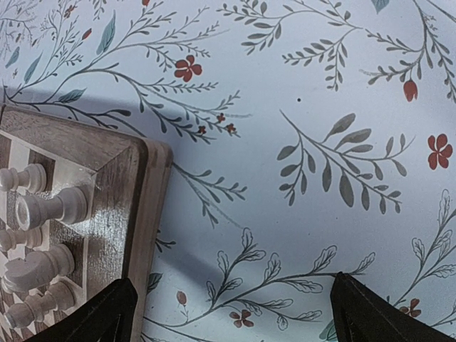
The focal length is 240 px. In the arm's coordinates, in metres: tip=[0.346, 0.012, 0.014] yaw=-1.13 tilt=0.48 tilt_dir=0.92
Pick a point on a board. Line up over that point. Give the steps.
Board: pixel (121, 170)
Going straight down, the gripper lands at: (238, 280)
Error right in the image ≈ -0.043 m
Error up in the image ≈ 0.052 m
Image right, in the arm's axes = (cos(yaw), sin(yaw)) = (cos(-1.13), sin(-1.13)) = (0.427, -0.904)
Image up, in the arm's axes = (-sin(yaw), cos(yaw)) = (0.904, 0.427)
Move = error right × image right + error up × image up = -0.043 × (0.427, -0.904) + 0.052 × (0.904, 0.427) = (0.029, 0.061) m
Target = tip + move = (0.346, 0.012) + (0.029, 0.061) = (0.375, 0.073) m
Length of the move = √(0.029² + 0.061²) = 0.068 m
Already lined up (within 0.02 m)? 0.068 ≥ 0.02, so no
